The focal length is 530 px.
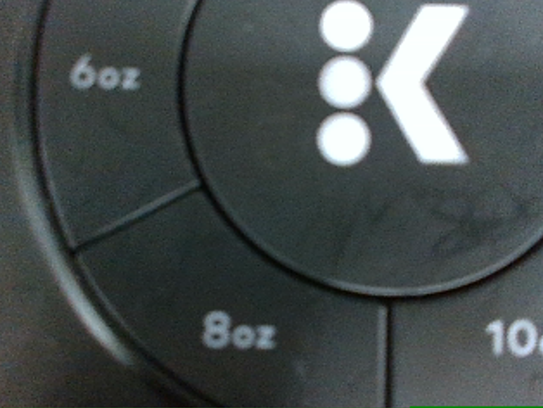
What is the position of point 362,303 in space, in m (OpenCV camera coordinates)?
(0.008, 0.009, 0.048)

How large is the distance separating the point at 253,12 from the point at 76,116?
19 millimetres

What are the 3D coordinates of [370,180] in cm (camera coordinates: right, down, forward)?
(0.9, -0.2, 4.9)

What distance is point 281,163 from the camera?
49mm

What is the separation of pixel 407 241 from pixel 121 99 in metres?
0.030

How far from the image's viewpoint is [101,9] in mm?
51

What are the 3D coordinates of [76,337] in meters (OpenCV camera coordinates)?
(-0.018, 0.012, 0.049)

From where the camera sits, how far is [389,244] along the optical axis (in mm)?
49

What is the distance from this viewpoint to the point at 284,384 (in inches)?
1.88

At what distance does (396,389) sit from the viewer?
4.8cm

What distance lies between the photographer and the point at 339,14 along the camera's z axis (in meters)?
0.050

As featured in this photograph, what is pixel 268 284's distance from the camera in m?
0.049

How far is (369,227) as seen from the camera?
49 mm

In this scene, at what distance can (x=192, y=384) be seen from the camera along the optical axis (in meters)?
0.048
